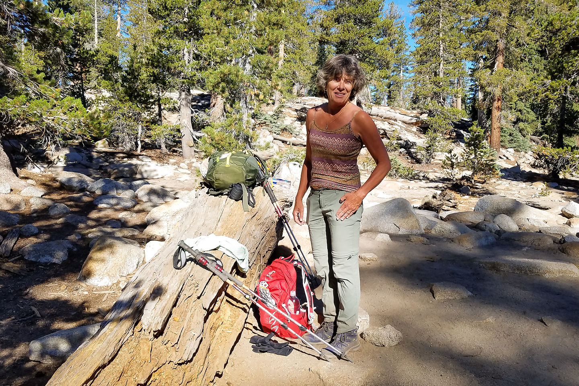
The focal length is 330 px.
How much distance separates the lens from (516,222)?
7324 mm

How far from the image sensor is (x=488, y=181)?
47.3 feet

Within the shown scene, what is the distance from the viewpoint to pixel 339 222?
105 inches

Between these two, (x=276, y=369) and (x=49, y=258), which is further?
(x=49, y=258)

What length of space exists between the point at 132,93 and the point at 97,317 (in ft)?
43.3

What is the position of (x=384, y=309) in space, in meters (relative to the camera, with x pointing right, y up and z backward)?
(1.09, -1.32, -3.79)

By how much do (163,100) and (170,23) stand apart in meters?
3.17

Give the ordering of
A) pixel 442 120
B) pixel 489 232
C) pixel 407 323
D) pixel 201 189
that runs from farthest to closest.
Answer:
pixel 442 120 → pixel 489 232 → pixel 201 189 → pixel 407 323

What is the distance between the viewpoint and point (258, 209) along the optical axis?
4180 millimetres

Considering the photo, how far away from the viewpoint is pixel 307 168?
317 cm

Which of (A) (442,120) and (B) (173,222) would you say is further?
(A) (442,120)

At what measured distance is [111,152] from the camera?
1684 cm

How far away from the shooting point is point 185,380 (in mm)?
2387

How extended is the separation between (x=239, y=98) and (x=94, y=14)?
33.5 m

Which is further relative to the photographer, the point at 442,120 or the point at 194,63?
the point at 442,120

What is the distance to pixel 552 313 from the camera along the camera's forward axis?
3334 millimetres

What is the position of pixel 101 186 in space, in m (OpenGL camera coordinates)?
(-5.44, 0.19, -9.62)

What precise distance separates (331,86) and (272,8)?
1223cm

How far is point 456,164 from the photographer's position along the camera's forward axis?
1389 centimetres

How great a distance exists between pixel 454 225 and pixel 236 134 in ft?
24.4

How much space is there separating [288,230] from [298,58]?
74.2 ft

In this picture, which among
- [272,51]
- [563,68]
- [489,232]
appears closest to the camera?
[489,232]

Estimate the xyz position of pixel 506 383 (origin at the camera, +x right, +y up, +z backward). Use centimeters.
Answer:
(162, -142, -248)
